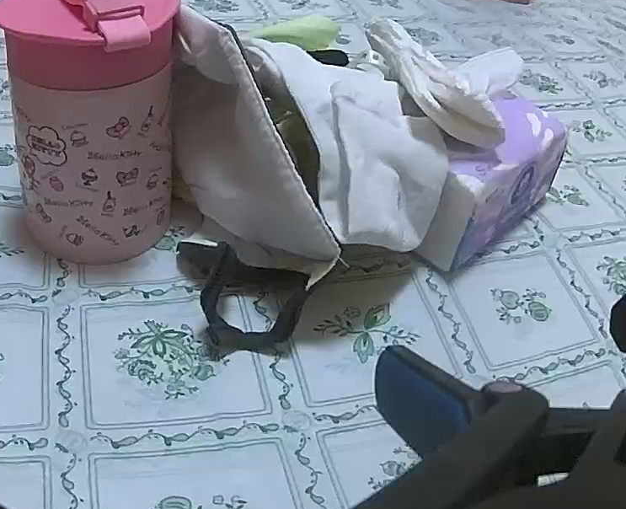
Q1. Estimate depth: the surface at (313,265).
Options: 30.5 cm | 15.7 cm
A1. 30.5 cm

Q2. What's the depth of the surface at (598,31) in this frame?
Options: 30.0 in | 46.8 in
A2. 30.0 in

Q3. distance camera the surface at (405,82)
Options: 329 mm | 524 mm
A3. 329 mm

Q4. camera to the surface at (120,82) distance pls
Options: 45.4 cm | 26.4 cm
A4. 26.4 cm

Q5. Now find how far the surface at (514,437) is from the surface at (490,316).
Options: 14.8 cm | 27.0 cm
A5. 27.0 cm

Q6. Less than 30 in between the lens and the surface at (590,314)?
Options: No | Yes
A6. Yes

